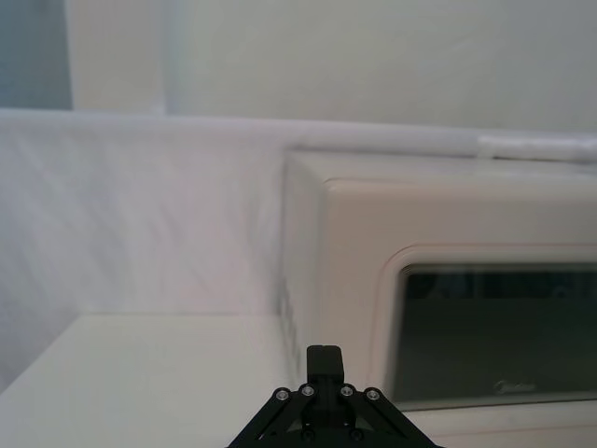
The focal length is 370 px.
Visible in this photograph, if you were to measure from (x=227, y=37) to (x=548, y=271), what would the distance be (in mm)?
533

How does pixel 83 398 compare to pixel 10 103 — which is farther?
pixel 10 103

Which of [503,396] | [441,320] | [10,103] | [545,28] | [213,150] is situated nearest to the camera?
[441,320]

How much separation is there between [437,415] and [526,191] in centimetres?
17.6

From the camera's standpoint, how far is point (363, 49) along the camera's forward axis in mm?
594

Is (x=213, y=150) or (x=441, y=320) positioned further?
(x=213, y=150)

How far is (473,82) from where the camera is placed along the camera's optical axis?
0.628m

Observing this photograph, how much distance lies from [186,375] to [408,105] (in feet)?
1.733

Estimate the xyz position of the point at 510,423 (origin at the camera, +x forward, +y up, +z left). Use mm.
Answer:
(292, -159, -167)

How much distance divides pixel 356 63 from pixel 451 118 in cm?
19.1

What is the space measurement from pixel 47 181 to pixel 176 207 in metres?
0.171

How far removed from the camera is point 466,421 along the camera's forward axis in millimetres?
284

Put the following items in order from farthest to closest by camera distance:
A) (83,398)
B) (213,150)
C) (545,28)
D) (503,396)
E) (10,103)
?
(545,28)
(10,103)
(213,150)
(83,398)
(503,396)

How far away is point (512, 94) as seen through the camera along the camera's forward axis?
64.3 cm

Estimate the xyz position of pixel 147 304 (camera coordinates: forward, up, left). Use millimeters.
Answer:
(553, -121, 231)

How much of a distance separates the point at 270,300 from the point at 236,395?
19.3 centimetres

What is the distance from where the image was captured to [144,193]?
0.506 metres

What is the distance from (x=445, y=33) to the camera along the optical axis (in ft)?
1.976

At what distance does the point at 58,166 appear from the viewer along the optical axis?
19.09 inches

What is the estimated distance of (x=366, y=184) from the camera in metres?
0.222

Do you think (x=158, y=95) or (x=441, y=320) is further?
(x=158, y=95)

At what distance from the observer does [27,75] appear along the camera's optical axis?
0.554 metres

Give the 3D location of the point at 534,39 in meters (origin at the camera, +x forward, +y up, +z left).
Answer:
(0.623, 0.314, -0.395)
